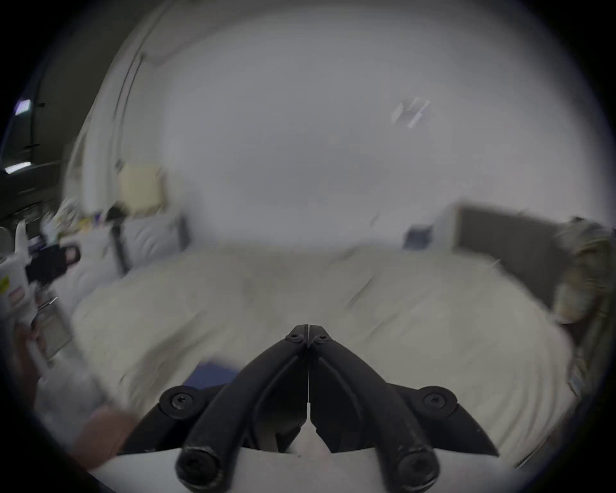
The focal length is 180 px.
camera to the spot at 187,231 distance pls
Reply in plain English.

148.1 cm, roughly.

Figure out the depth difference between the spot at 238,229 and the closer spot at 346,185
Reply in plain English.

About 23.4 cm further away.

I'd like the distance from the camera to the spot at 291,346. Reply in plain English.

Somewhere near 8.6 cm.

Please tell me the depth of the spot at 324,372 as seen from the camera. Reply in plain English.

About 7.1 cm from the camera.

i need the depth for the spot at 252,210
Reply in plain English.

About 128.6 cm.

What's the distance from my viewpoint to the spot at 364,100? Reply in plain English.

Its depth is about 94.7 cm.

In the actual world, the spot at 187,231 is how far from the spot at 238,229? Reply in plain English.

Roughly 60.3 cm.

